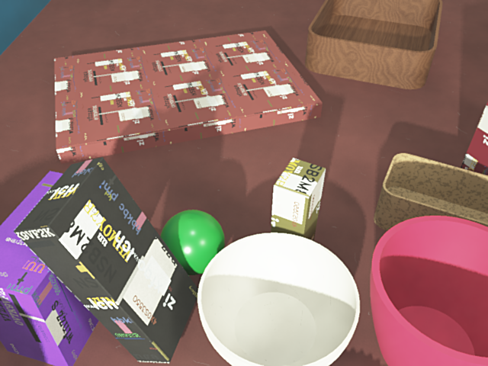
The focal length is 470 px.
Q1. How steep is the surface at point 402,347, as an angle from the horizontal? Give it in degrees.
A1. 79

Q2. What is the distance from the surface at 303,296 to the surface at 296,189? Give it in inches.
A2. 3

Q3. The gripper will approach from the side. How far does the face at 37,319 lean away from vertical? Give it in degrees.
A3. 0

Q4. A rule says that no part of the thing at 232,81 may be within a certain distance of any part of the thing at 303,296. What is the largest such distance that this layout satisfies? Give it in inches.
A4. 6

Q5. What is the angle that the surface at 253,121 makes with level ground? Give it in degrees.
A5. 90

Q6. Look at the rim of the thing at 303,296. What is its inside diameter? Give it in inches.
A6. 3

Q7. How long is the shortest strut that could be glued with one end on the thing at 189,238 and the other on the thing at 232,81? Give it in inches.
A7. 5

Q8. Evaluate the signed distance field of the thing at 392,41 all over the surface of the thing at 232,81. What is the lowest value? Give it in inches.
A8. 1

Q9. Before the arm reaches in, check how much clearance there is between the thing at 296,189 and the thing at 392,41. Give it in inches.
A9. 9

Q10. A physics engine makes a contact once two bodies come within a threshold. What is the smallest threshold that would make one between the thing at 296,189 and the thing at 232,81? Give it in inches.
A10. 5

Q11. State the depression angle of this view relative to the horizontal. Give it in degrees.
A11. 42

